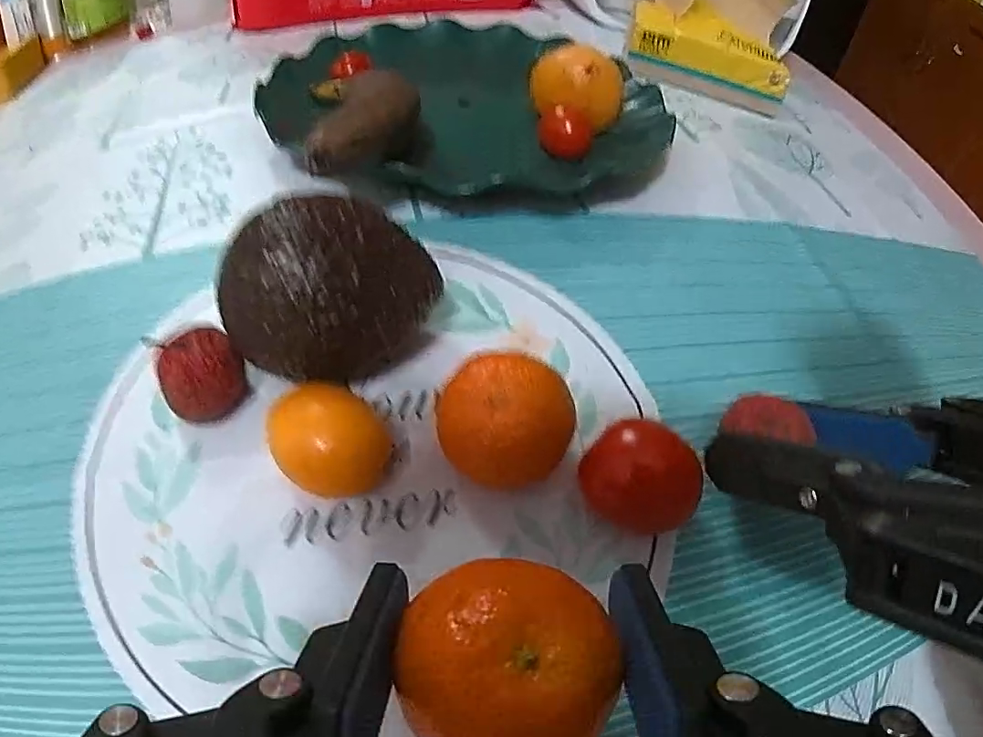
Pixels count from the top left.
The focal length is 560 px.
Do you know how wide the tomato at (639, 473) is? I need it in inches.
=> 1.5 inches.
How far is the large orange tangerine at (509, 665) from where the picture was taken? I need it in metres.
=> 0.092 metres.
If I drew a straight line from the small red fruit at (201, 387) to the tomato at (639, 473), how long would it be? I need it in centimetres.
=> 13.3 centimetres.
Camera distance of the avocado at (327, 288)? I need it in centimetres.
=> 14.8 centimetres.
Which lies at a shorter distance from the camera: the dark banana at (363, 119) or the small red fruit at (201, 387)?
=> The small red fruit.
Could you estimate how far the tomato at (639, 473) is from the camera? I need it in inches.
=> 6.0 inches.
